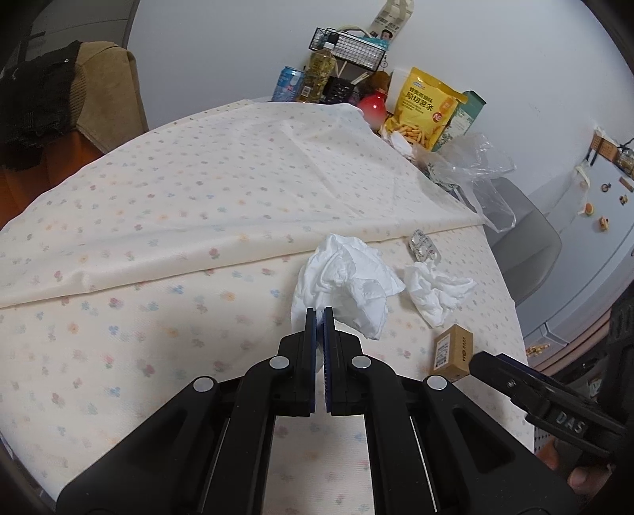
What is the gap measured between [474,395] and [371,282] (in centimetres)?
18.5

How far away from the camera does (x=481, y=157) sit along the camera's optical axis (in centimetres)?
38.4

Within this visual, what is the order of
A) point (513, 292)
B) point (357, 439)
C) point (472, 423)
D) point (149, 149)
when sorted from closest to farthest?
point (472, 423) < point (357, 439) < point (149, 149) < point (513, 292)

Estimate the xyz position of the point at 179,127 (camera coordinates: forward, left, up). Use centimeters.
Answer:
(29.7, 21.3, 19.5)

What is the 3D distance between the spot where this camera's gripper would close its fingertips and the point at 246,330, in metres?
0.06

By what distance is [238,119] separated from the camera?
0.38 metres

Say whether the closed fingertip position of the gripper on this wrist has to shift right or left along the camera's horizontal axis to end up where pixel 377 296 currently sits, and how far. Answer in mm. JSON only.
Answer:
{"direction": "right", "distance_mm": 34}

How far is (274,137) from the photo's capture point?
14.48 inches

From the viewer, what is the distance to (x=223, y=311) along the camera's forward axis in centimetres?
15.7

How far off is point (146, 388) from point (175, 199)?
0.17 m

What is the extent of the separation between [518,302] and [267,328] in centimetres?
73.3

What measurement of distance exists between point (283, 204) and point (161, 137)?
214mm

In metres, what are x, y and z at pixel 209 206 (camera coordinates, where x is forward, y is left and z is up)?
(0.214, 0.102, 0.045)

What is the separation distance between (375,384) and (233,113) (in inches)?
19.33

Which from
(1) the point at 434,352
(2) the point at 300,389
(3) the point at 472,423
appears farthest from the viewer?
(1) the point at 434,352

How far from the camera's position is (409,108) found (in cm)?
63.7

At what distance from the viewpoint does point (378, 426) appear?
49 millimetres

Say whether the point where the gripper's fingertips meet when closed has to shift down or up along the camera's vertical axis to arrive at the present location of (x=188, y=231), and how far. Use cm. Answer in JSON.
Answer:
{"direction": "up", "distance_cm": 5.1}

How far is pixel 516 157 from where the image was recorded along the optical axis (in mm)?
773

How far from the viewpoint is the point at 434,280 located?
0.766 feet

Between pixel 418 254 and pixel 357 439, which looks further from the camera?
pixel 418 254

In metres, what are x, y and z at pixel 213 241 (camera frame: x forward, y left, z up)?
(0.164, 0.074, 0.009)

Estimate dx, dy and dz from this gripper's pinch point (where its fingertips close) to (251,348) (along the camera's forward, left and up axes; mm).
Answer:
(17, 43, -27)

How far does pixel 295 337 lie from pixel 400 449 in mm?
63

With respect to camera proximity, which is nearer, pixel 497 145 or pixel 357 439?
pixel 357 439

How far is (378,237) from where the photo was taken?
26.6cm

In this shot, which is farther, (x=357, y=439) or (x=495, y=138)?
(x=495, y=138)
